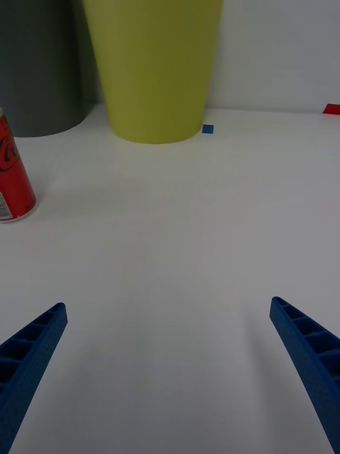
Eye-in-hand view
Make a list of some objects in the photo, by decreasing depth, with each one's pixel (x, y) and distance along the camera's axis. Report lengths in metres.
dark gray bin: [40, 84], 0.400 m
yellow bin: [154, 58], 0.342 m

